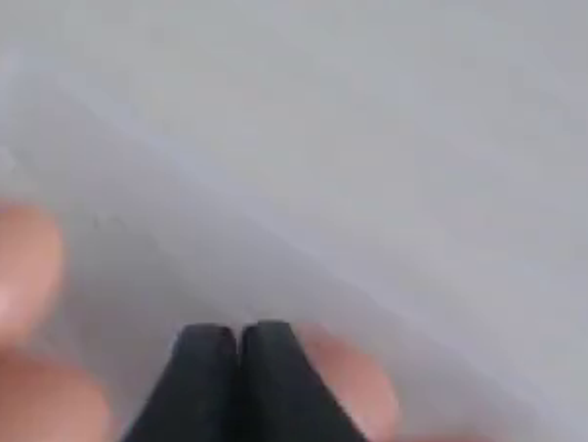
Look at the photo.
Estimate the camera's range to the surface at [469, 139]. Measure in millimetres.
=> Around 354 millimetres.
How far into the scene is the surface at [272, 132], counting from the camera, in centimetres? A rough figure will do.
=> Estimated at 33 centimetres.
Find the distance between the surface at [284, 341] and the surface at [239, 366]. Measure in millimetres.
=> Straight line: 9 millimetres.
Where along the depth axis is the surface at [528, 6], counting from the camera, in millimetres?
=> Around 384 millimetres.
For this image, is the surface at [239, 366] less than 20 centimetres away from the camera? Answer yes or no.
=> Yes
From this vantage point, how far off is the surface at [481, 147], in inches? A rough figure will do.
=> Looks like 14 inches.
